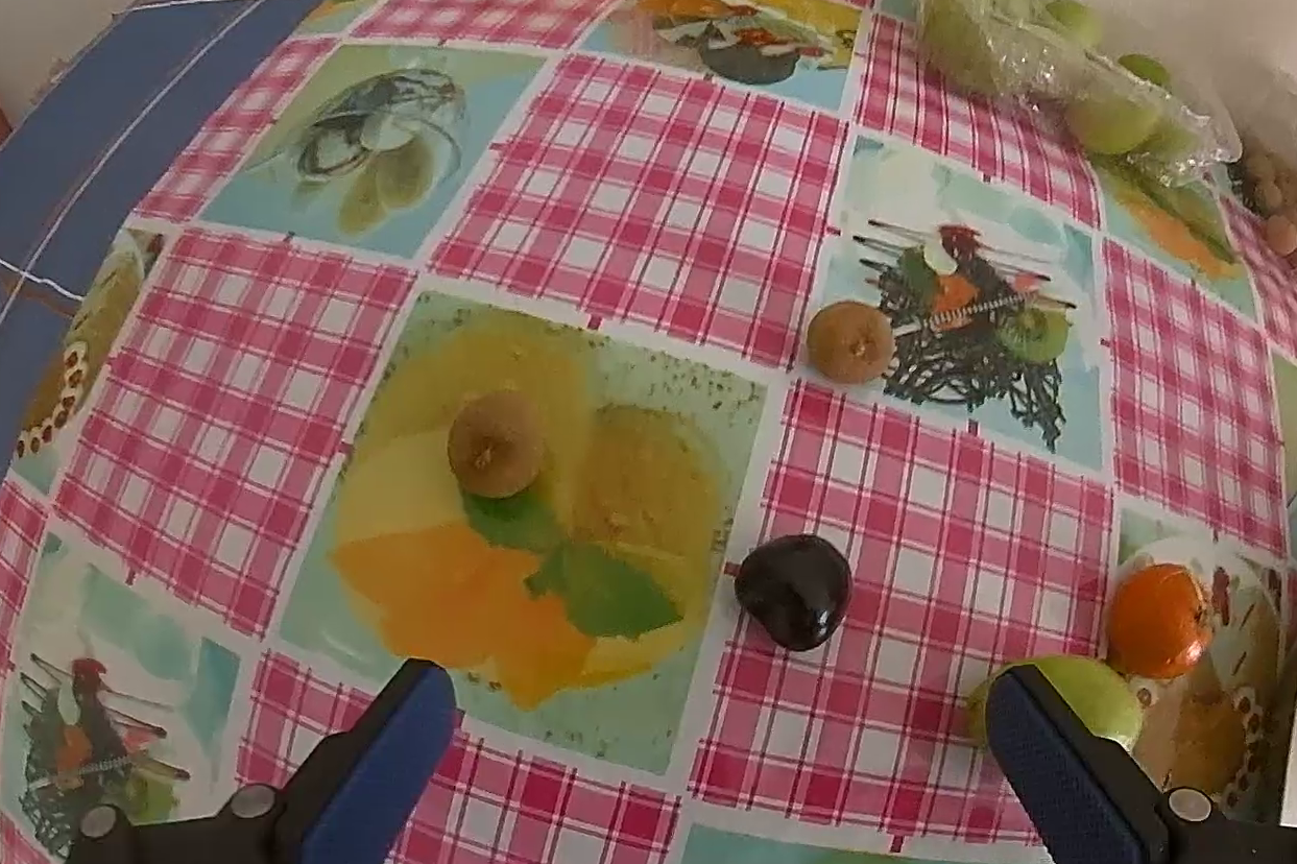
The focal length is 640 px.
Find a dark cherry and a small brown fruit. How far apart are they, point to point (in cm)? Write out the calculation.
Dark cherry: at (794, 582), depth ≈ 14.9 cm
Small brown fruit: at (493, 432), depth ≈ 14.8 cm
Gap in the image plane ≈ 8.1 cm
Depth gap = 14.9 − 14.8 = 0.1 cm
Straight-line distance = √(gap in the image plane² + depth gap²) = √(8.1² + 0.1²) = 8.1 cm
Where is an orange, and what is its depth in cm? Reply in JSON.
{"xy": [1159, 610], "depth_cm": 15.5}
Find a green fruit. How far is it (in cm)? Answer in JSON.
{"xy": [1083, 681], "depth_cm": 13.9}
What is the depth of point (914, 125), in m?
0.23
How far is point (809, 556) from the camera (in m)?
0.15
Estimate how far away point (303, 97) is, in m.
0.20
